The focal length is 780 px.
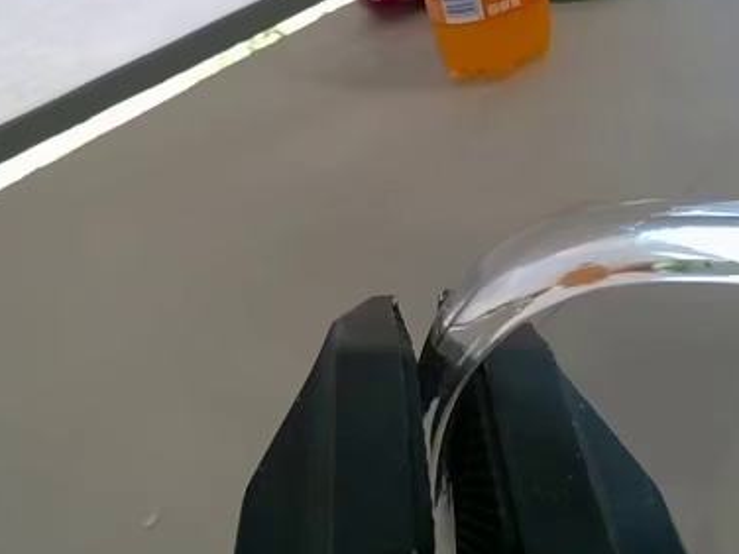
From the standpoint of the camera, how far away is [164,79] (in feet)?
2.346

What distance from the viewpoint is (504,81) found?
0.399 metres

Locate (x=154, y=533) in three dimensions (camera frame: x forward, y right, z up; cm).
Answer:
(21.1, -5.9, -7.0)

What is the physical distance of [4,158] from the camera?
0.646m

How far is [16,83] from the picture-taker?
25.48 inches

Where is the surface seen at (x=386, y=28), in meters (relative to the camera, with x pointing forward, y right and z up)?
(0.542, 0.012, 0.175)

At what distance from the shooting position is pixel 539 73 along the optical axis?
1.288ft

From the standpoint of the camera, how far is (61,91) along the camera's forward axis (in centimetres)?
67.0

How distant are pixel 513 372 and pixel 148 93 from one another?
698 mm

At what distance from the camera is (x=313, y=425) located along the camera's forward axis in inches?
2.79

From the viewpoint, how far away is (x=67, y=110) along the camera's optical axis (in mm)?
669

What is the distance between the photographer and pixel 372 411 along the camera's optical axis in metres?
0.070

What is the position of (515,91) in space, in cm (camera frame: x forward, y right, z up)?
(38.3, 7.2, 9.2)
